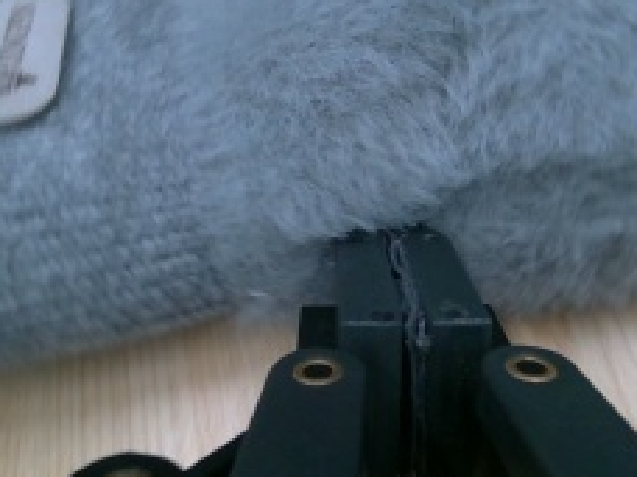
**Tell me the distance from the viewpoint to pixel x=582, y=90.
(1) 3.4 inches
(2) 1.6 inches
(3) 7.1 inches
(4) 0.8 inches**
1

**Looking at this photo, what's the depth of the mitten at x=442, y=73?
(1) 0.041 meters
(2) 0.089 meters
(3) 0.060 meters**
2

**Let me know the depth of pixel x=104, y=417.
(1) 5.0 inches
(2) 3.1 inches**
1

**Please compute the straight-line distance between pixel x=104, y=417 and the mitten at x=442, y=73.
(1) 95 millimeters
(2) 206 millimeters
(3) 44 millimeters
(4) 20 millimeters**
1

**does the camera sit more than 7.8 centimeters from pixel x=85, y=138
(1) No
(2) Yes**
2

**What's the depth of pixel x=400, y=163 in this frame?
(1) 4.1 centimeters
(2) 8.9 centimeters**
2

